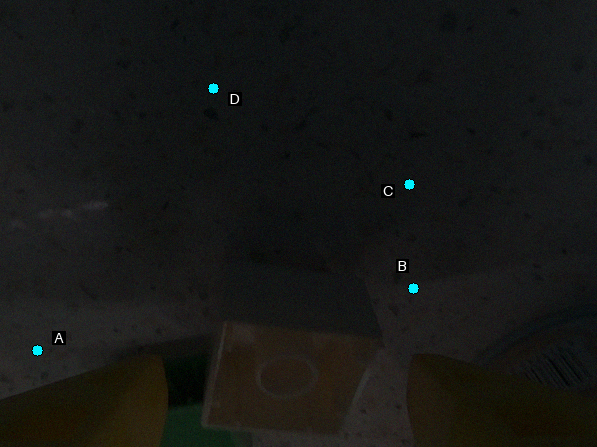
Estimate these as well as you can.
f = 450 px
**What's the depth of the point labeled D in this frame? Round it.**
The z-distance from the camera to the point labeled D is 0.08 m.

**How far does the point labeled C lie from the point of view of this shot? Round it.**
The estimated depth of the point labeled C from the camera is 0.10 m.

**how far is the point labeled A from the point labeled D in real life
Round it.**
From the point labeled D to the point labeled A it is 0.08 m.

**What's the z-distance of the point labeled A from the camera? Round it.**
The point labeled A has a depth from the camera of 0.11 m.

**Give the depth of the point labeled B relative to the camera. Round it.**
From where the picture was taken, the point labeled B is about 0.11 m away.

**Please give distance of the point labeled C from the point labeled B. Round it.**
Taking depth into account, the point labeled C and the point labeled B are 0.03 m apart.

